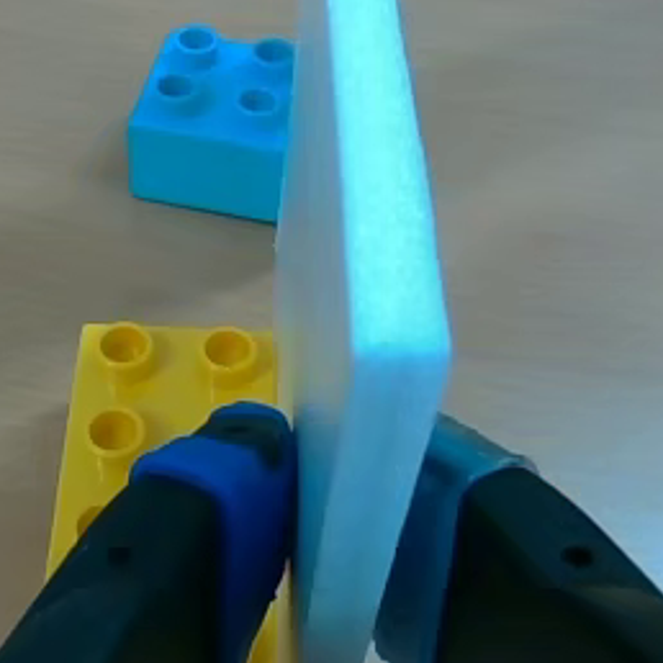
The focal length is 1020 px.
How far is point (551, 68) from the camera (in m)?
0.234
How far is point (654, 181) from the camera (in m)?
0.214
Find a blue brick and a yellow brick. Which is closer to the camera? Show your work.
Blue brick: at (212, 116), depth ≈ 18.8 cm
Yellow brick: at (119, 394), depth ≈ 15.2 cm
Comparison: 15.2 < 18.8
Closer to the camera: yellow brick
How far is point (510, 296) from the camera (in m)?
0.193
